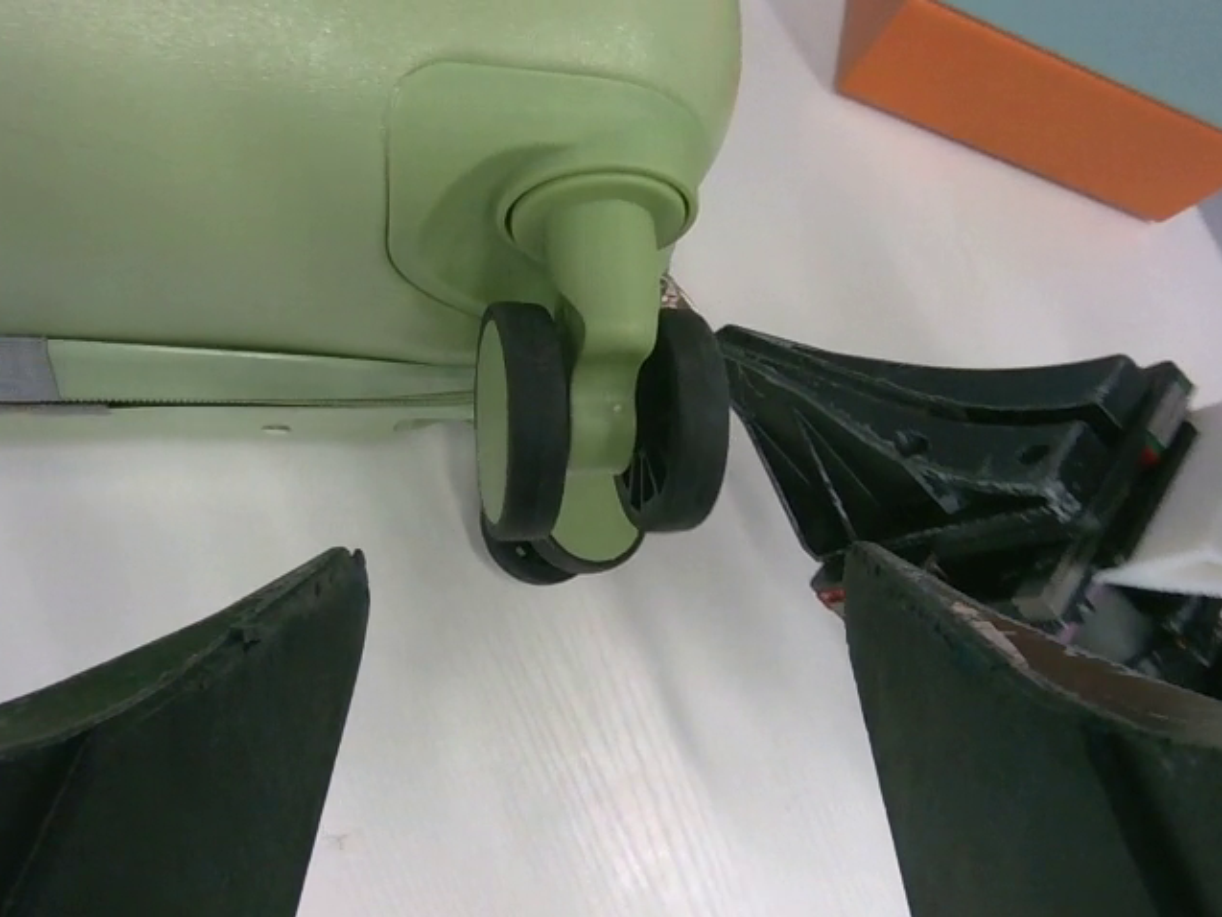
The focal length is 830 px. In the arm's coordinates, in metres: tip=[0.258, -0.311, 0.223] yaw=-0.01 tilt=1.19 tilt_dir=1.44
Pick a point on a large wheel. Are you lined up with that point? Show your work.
Large wheel: pixel (524, 407)
Where the gripper would land if lowered vertically: (466, 649)
Gap right in the picture ≈ -0.012 m (measured parallel to the ground, though from here the point appears right of the landing spot)
Gap up in the picture ≈ 0.035 m
Picture right, in the arm's axes = (cos(yaw), sin(yaw)) = (cos(-0.01), sin(-0.01)) = (1.000, -0.010)
Picture up, in the arm's axes = (-sin(yaw), cos(yaw)) = (0.010, 1.000)
Move = gap right × picture right + gap up × picture up = -0.012 × (1.000, -0.010) + 0.035 × (0.010, 1.000) = (-0.012, 0.035) m
Target = tip + move = (0.258, -0.311) + (-0.012, 0.035) = (0.246, -0.276) m
Distance to move = √((-0.012)² + 0.035²) = 0.037 m
Lined up (within 0.02 m)? 0.037 ≥ 0.02, so no
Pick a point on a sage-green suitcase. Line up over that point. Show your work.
Sage-green suitcase: pixel (173, 215)
Where the gripper would land if lowered vertically: (466, 649)
Gap right in the picture ≈ -0.083 m
Gap up in the picture ≈ 0.071 m
Picture right, in the arm's axes = (cos(yaw), sin(yaw)) = (cos(-0.01), sin(-0.01)) = (1.000, -0.010)
Picture up, in the arm's axes = (-sin(yaw), cos(yaw)) = (0.010, 1.000)
Move = gap right × picture right + gap up × picture up = -0.083 × (1.000, -0.010) + 0.071 × (0.010, 1.000) = (-0.082, 0.072) m
Target = tip + move = (0.258, -0.311) + (-0.082, 0.072) = (0.176, -0.239) m
Distance to move = √((-0.082)² + 0.072²) = 0.109 m
Lined up before moving (within 0.02 m)? 0.109 ≥ 0.02, so no
